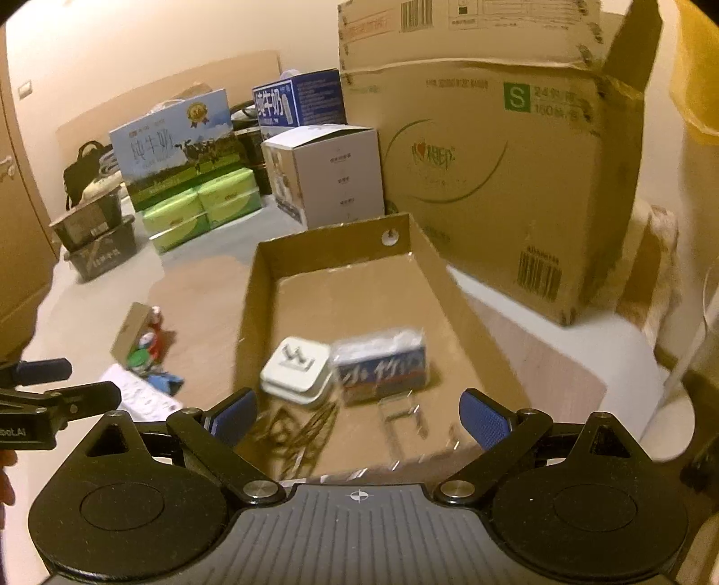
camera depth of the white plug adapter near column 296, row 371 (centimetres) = 30.3
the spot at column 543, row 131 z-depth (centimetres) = 24.1
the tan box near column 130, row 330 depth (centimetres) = 37.0
